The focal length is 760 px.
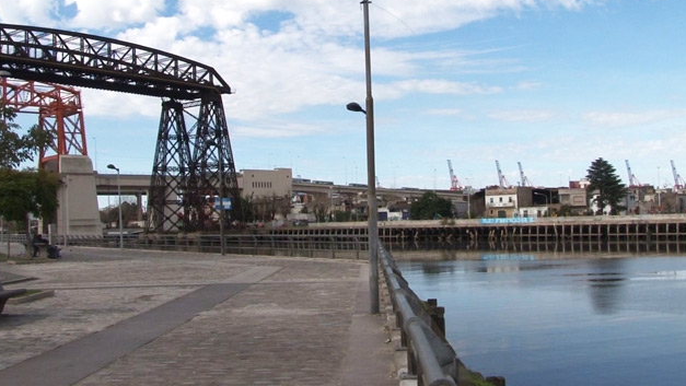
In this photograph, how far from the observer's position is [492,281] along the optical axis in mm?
31616

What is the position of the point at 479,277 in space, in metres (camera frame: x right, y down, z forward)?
(6.25, 3.85, 34.63)

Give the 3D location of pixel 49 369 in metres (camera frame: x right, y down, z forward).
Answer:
(-3.44, 2.06, 8.88)

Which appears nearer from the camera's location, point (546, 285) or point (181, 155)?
point (546, 285)

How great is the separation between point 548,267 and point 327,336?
3276 cm

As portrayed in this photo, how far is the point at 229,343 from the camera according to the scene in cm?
1060

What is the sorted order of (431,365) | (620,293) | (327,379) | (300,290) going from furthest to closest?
1. (620,293)
2. (300,290)
3. (327,379)
4. (431,365)

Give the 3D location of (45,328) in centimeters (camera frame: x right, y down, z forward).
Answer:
(-486, 222, 1238)

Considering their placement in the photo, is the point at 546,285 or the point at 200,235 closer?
the point at 546,285

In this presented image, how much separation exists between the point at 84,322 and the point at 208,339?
3.29 m

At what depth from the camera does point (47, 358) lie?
9611 millimetres

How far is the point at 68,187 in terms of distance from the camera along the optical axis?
239 ft

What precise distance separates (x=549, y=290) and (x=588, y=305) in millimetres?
5061

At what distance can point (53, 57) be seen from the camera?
50.8 meters

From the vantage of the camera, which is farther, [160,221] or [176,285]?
[160,221]

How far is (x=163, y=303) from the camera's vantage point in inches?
634

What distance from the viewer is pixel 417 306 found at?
8246 mm

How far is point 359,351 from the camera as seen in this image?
9708 mm

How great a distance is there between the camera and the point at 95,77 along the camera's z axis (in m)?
51.8

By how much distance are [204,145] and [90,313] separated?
42872mm

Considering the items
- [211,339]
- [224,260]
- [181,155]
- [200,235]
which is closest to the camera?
[211,339]

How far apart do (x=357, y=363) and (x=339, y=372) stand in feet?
1.61

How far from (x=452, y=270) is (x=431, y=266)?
500 centimetres
